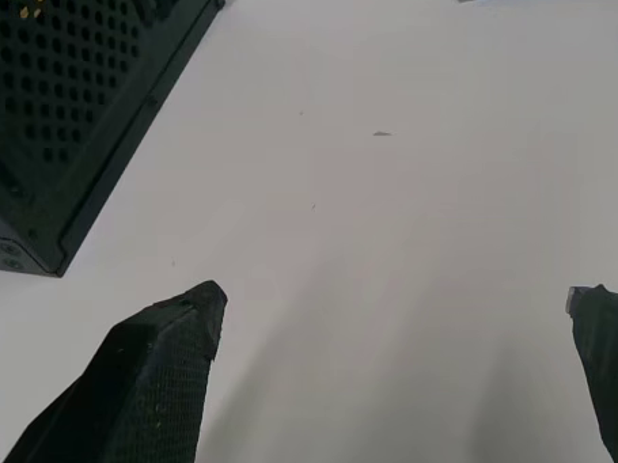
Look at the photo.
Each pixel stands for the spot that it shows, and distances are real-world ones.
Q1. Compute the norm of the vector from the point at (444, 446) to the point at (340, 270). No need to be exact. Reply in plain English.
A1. The distance from the point at (444, 446) to the point at (340, 270) is 66 mm.

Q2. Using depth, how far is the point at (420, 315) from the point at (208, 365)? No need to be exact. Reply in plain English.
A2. In the real scene, the point at (420, 315) and the point at (208, 365) are separated by 86 mm, point to point.

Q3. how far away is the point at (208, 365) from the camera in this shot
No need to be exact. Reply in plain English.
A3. Relative to the camera, the point at (208, 365) sits at a depth of 97 mm.

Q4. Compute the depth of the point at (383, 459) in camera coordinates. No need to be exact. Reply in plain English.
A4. From the viewpoint of this photo, the point at (383, 459) is 139 mm away.

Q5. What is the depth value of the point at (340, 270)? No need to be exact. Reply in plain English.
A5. The point at (340, 270) lies at roughly 181 mm from the camera.

